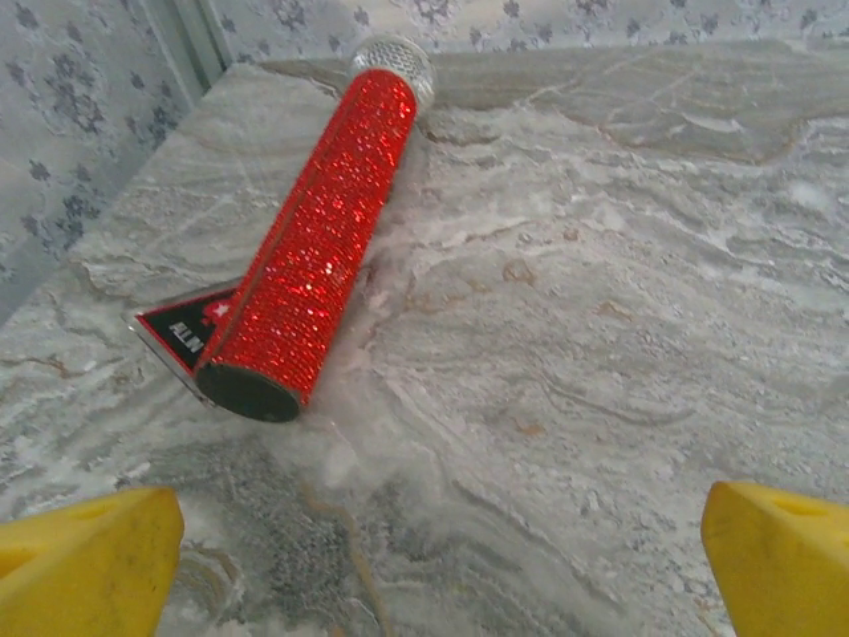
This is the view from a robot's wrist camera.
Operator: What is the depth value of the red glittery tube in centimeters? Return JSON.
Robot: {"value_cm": 16.6}
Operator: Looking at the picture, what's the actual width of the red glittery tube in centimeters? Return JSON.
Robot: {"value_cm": 3.7}
